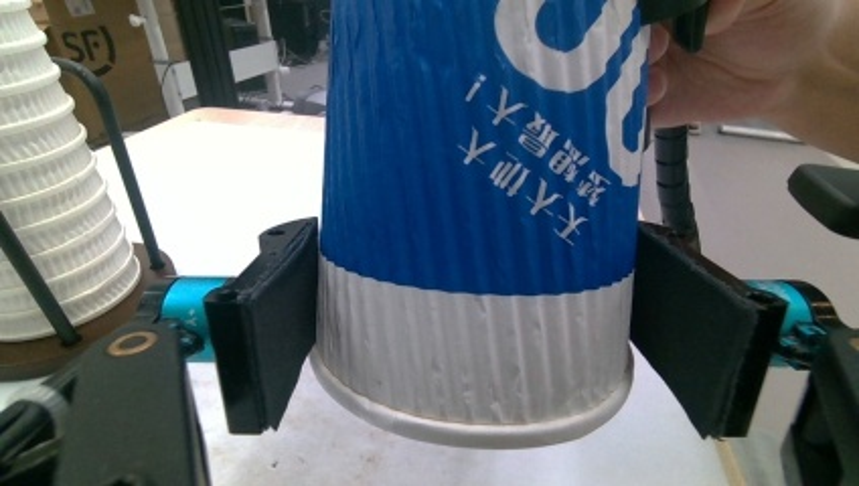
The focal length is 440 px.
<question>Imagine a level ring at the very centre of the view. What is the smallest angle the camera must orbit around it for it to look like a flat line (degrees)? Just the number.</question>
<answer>33</answer>
